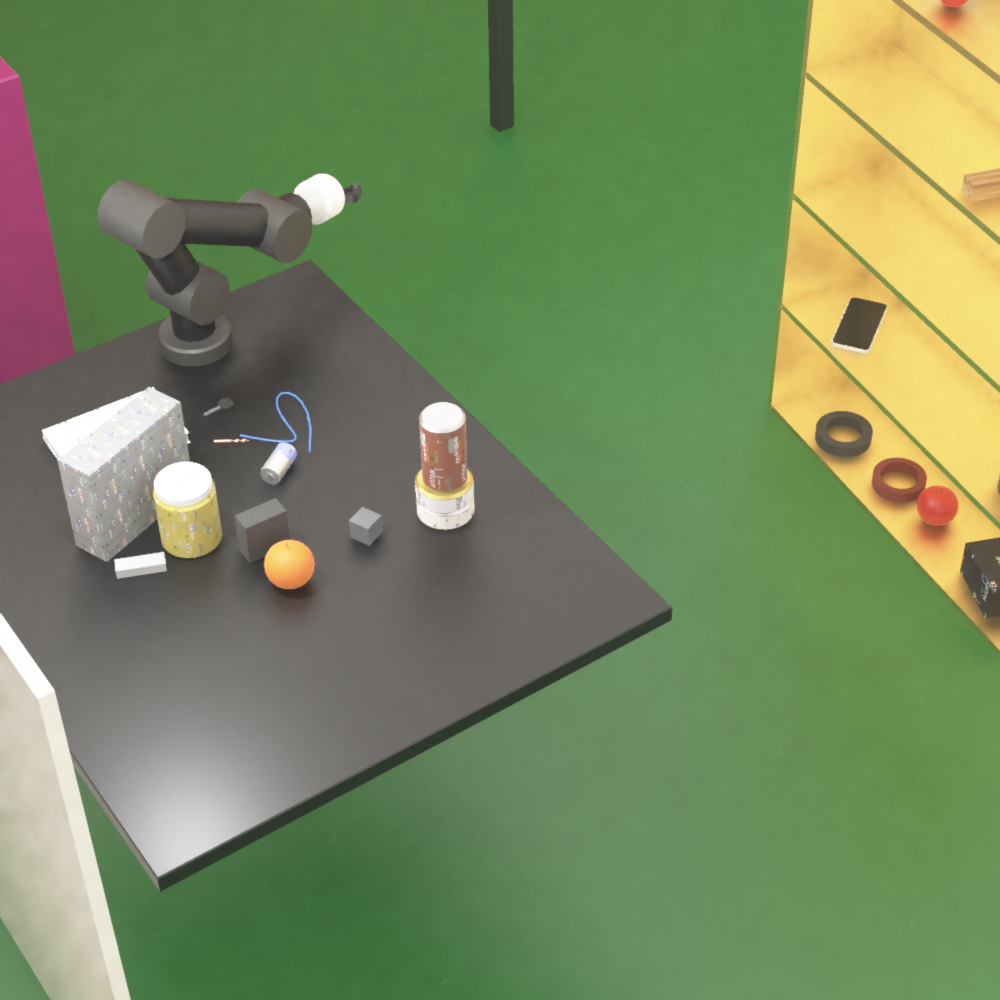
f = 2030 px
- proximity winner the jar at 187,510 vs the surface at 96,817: The jar at 187,510.
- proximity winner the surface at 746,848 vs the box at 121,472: The box at 121,472.
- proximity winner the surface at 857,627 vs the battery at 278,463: The battery at 278,463.
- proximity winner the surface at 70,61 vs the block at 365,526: The block at 365,526.
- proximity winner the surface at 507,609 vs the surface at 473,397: The surface at 507,609.
